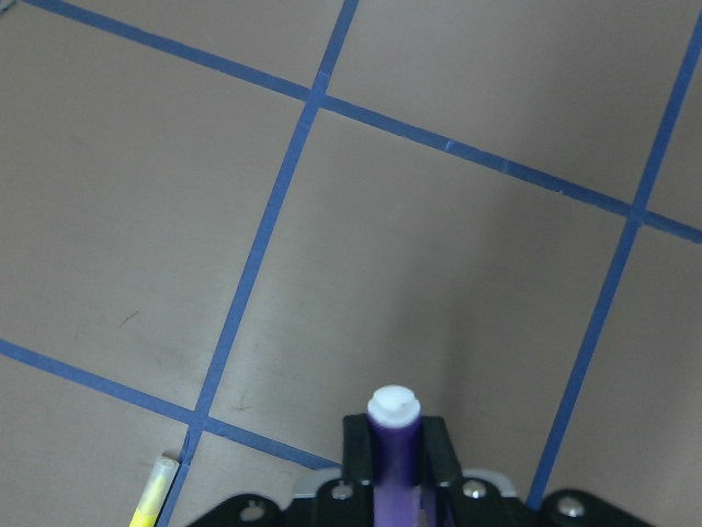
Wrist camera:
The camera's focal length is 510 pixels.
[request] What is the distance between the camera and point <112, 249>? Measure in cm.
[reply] 35.7 centimeters
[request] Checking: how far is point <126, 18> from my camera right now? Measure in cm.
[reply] 36.1 centimeters
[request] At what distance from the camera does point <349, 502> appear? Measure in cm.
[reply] 10.9 centimeters
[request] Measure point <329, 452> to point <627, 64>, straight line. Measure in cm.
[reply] 34.5 centimeters
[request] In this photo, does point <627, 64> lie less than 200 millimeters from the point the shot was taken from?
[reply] no
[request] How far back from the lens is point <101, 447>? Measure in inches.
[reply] 14.0 inches
